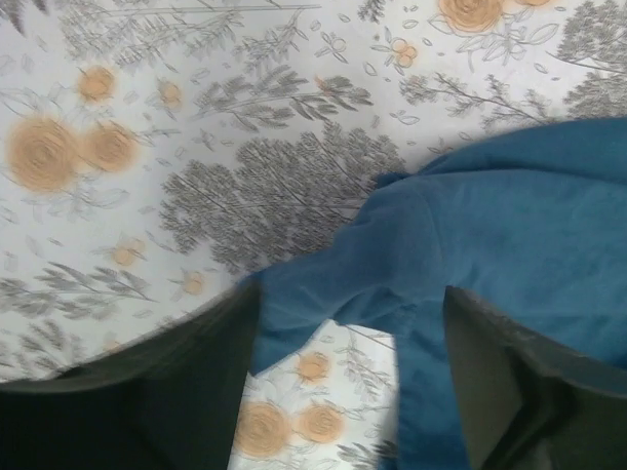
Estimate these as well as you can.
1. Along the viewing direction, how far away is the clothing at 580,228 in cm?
Its depth is about 25.4 centimeters.
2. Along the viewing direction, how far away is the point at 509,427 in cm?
Its depth is about 8.2 centimeters.
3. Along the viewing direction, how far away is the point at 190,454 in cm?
Its depth is about 9.0 centimeters.
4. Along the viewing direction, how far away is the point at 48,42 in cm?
Its depth is about 28.3 centimeters.
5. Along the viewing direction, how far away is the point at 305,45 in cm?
Its depth is about 27.0 centimeters.
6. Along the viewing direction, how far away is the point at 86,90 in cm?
Its depth is about 28.4 centimeters.
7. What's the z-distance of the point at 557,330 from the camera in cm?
26.8 centimeters or so.
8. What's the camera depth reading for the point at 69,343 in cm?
29.7 centimeters from the camera.
